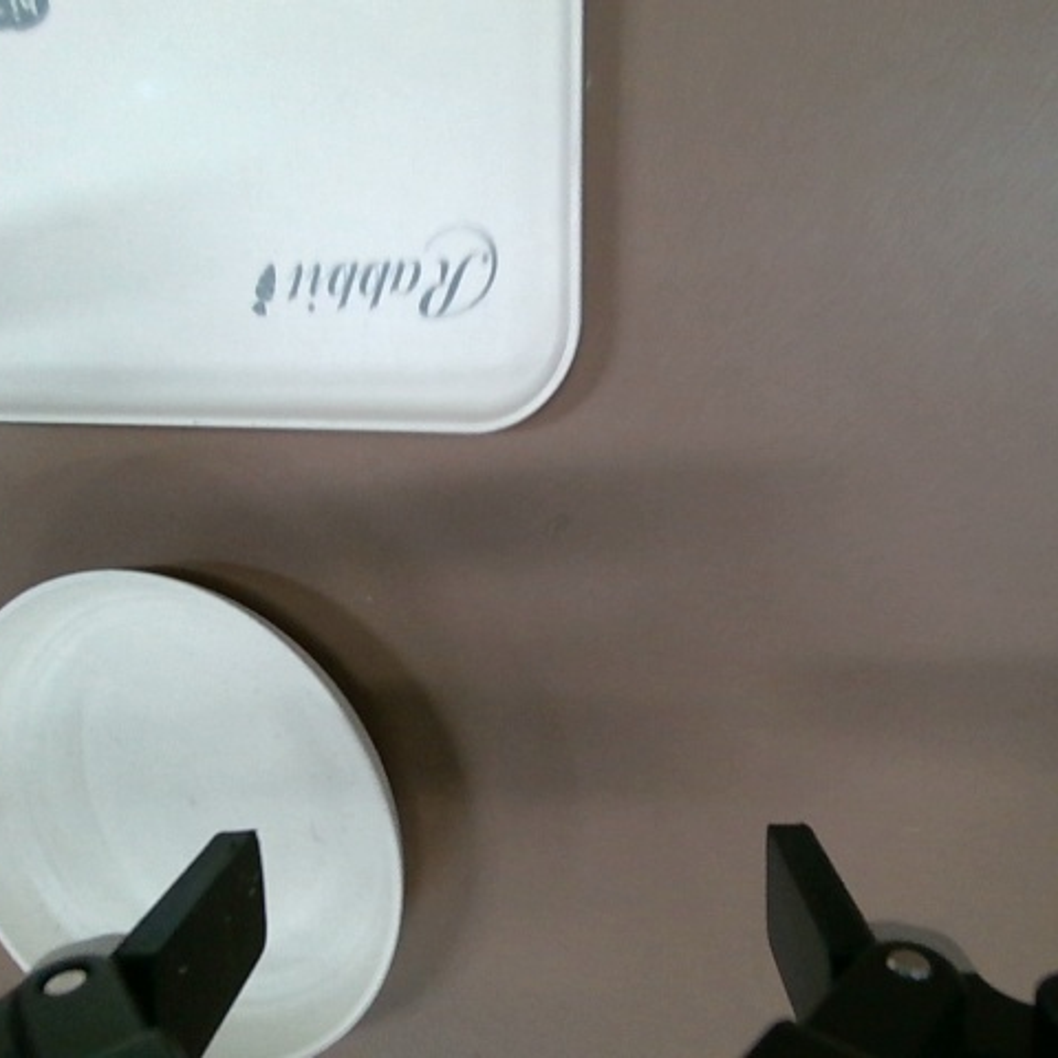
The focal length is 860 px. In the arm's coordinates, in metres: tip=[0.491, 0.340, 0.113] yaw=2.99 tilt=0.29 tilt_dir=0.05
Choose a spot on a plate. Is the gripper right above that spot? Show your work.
Plate: pixel (133, 717)
Where the gripper would land: (637, 658)
Gap right in the picture ≈ -0.197 m
Gap up in the picture ≈ -0.038 m
Picture right, in the arm's axes = (cos(yaw), sin(yaw)) = (cos(2.99), sin(2.99)) = (-0.989, 0.151)
Picture up, in the arm's axes = (-sin(yaw), cos(yaw)) = (-0.151, -0.989)
Move = gap right * picture right + gap up * picture up = -0.197 * (-0.989, 0.151) + (-0.038) * (-0.151, -0.989) = (0.201, 0.008) m
New position = tip + move = (0.491, 0.340) + (0.201, 0.008) = (0.692, 0.348) m
Distance to move = sqrt(0.201^2 + 0.008^2) = 0.201 m
Lined up (within 0.02 m)? 0.201 >= 0.02, so no
